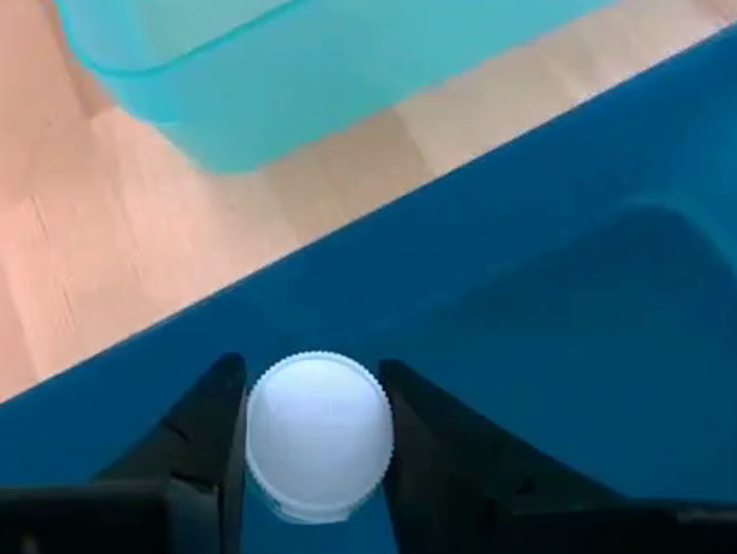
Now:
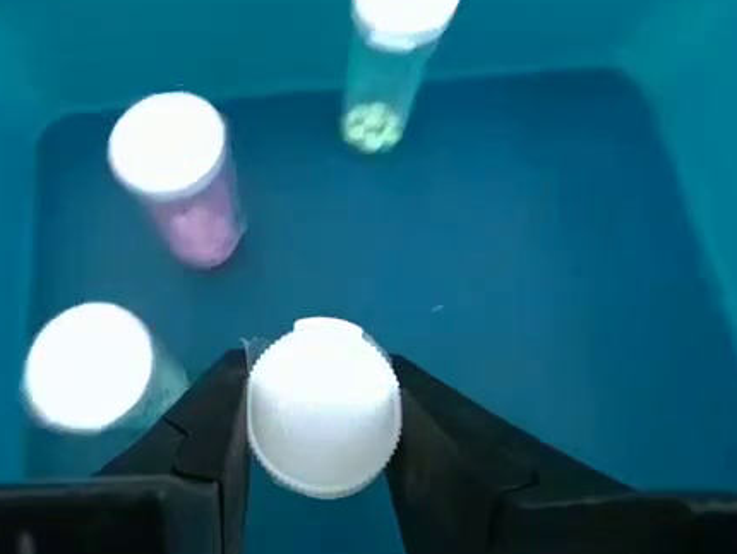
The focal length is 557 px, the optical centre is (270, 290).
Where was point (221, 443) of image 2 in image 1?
on the gripper
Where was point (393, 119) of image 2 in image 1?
hidden
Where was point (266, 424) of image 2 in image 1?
moved
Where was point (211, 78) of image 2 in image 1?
hidden
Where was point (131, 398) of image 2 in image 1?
out of view
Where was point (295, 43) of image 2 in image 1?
hidden
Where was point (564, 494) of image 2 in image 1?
on the gripper
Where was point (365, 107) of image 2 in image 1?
hidden
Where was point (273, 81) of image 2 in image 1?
hidden
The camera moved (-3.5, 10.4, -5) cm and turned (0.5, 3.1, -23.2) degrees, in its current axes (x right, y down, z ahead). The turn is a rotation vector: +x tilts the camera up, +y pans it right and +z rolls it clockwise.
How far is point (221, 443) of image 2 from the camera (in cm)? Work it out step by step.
Match in image 1: it moves with the camera, so can't triangulate
Depth by eye ≈ 7.2 cm
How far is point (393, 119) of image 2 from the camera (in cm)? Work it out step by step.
Match in image 1: hidden, so can't triangulate
Depth by eye ≈ 18.6 cm
